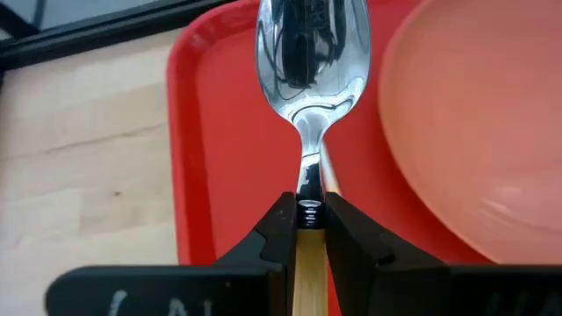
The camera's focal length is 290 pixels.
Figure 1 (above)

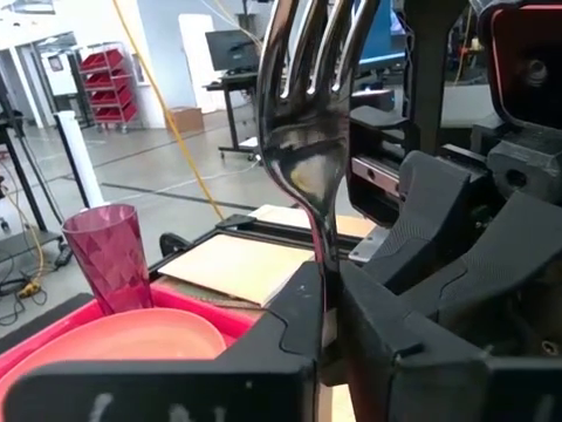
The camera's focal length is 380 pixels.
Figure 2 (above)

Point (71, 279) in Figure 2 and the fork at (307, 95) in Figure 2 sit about 285 centimetres from each other.
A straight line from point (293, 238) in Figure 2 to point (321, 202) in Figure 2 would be 60 centimetres long.
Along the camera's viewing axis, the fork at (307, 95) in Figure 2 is 9 centimetres out.
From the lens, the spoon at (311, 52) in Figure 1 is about 11 centimetres away.
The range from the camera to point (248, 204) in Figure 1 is 24 centimetres.
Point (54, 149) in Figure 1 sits 29 centimetres from the camera.
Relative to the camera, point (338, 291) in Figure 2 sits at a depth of 9 centimetres.
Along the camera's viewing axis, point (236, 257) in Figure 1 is 6 centimetres out.
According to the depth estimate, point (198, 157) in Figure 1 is 26 centimetres from the camera.
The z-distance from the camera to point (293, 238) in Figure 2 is 69 centimetres.
